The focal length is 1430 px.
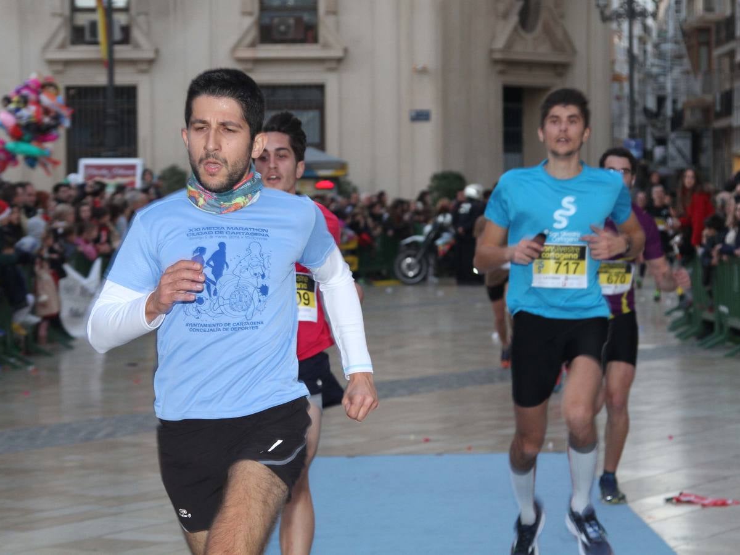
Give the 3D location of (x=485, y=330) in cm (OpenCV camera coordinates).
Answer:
(151, 69, 1879)

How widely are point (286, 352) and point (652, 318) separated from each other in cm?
1638

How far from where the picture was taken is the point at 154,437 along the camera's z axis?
33.9ft

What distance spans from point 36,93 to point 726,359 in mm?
10153

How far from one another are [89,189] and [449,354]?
7053 mm

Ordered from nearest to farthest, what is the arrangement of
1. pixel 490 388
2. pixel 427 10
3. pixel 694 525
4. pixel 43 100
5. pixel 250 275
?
pixel 250 275, pixel 694 525, pixel 490 388, pixel 43 100, pixel 427 10

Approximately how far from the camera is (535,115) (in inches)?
1608

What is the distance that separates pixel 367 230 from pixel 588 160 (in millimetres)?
13513

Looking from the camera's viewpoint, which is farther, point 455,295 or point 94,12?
point 94,12

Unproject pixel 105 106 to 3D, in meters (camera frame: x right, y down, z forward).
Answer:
(-6.89, -4.45, 37.14)

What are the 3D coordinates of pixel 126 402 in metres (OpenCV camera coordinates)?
(-2.10, 1.08, 12.34)

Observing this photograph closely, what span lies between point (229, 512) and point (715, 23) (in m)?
71.2

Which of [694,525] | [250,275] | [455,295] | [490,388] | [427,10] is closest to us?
[250,275]

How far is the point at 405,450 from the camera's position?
970 cm

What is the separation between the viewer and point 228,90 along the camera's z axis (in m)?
4.38

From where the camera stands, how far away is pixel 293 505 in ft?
18.1

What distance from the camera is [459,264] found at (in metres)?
28.1

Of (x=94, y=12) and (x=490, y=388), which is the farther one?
(x=94, y=12)

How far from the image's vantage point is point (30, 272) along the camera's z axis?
15714 mm

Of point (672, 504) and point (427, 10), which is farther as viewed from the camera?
point (427, 10)

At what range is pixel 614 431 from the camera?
7.77 metres

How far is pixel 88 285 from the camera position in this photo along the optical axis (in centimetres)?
1724

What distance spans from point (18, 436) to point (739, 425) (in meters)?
5.31
